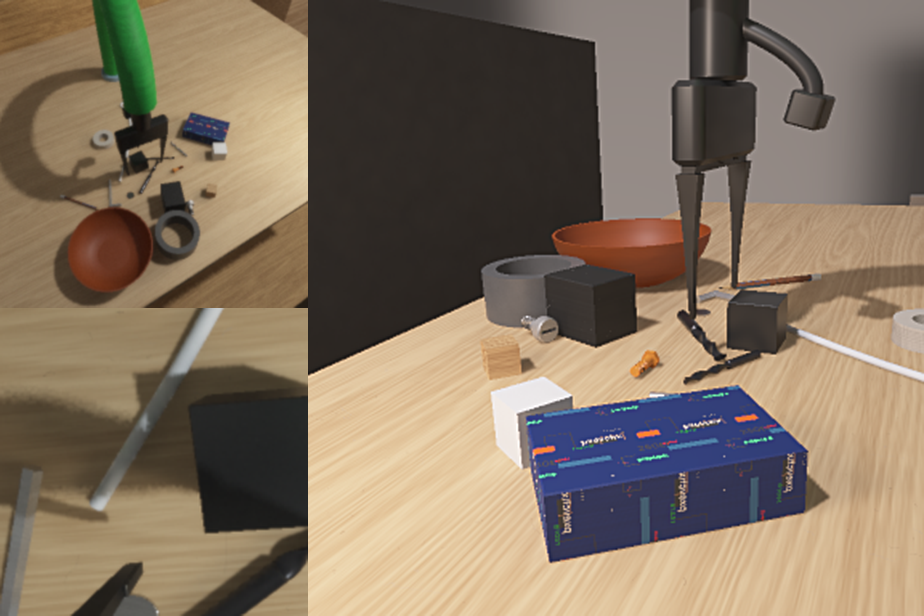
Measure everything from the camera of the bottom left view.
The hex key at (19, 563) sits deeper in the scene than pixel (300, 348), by 4.3 cm.
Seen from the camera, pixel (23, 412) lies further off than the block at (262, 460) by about 6.2 cm.
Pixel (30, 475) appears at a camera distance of 19.1 cm.
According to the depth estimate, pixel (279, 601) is 18.3 cm from the camera.
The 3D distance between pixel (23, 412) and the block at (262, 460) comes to 10.2 cm.
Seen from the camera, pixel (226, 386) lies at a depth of 17.0 cm.
